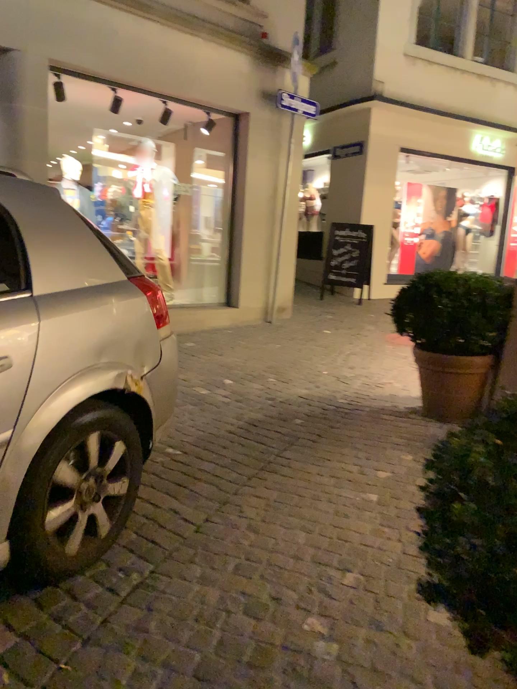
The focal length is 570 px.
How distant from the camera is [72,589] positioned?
1.95m

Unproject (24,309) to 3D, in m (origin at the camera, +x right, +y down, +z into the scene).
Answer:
(-0.72, -0.08, 1.75)

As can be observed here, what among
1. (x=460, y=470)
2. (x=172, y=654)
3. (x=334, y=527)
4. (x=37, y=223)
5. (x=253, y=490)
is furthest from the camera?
(x=253, y=490)

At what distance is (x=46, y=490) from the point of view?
1816 millimetres

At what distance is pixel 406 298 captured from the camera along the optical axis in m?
3.77

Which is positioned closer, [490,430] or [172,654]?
[490,430]

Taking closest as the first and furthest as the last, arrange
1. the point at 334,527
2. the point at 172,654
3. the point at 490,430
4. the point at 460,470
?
the point at 460,470
the point at 490,430
the point at 172,654
the point at 334,527

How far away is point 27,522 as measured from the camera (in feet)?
5.75

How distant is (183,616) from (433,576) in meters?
1.19

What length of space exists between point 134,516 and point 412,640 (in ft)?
4.01

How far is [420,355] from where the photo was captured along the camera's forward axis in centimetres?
377

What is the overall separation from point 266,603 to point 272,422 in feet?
6.01

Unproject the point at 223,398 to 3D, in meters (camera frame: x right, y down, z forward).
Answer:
(-0.25, 0.45, 4.20)

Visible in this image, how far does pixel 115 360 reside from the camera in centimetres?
209

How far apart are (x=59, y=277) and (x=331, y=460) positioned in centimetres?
187

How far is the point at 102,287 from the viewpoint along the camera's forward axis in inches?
81.7

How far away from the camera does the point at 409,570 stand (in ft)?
7.00

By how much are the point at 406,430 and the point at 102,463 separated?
214cm

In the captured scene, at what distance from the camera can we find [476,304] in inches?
142

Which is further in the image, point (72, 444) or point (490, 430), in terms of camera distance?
point (72, 444)

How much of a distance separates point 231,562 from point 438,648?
783mm

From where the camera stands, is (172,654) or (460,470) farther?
(172,654)

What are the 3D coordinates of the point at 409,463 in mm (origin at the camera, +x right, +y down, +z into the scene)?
(836, 694, 3145)
